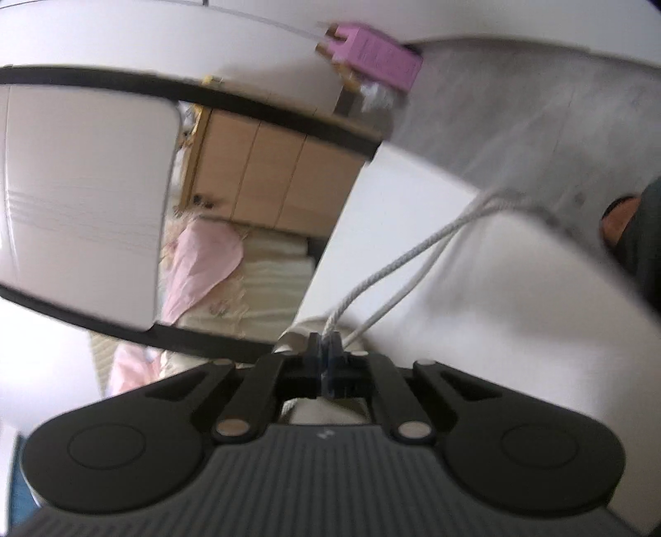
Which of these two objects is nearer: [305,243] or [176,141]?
[176,141]

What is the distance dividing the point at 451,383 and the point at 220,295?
0.775 metres

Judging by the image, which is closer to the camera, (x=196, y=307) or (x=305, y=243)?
(x=196, y=307)

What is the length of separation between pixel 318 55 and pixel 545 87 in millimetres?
965

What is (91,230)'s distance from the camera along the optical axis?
27.7cm

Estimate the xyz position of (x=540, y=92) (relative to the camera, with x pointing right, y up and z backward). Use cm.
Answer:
(46.6, 37.3, -45.8)

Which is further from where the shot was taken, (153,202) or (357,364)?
(153,202)

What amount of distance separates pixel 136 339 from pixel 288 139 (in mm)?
699

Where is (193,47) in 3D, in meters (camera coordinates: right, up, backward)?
(-0.525, 0.886, -0.929)

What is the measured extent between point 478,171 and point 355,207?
49.9cm

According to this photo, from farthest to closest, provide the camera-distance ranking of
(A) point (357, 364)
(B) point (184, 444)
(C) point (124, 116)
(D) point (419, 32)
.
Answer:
1. (D) point (419, 32)
2. (C) point (124, 116)
3. (A) point (357, 364)
4. (B) point (184, 444)

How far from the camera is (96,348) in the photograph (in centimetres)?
135.9

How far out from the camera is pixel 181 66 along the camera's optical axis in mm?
960

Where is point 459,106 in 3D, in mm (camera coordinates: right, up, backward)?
(364, 429, -690)

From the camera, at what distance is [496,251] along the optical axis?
14.1 centimetres

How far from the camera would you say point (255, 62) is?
1.046 meters

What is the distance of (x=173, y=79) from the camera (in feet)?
0.692

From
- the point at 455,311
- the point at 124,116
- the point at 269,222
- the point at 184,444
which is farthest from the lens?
the point at 269,222

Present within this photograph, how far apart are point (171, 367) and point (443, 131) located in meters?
0.894

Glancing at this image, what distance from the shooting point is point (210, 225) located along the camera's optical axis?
1.099 metres

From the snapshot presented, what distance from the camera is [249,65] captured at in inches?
41.19

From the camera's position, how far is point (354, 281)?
0.271 metres

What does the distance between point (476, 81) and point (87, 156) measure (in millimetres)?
842
